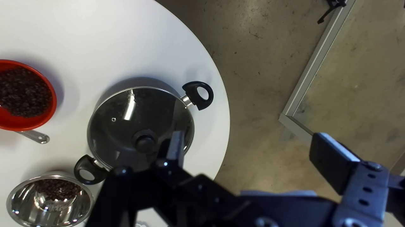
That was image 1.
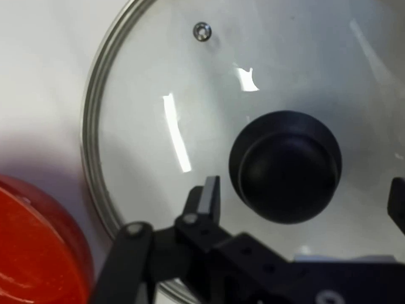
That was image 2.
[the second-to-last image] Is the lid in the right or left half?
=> left
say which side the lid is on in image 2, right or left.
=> right
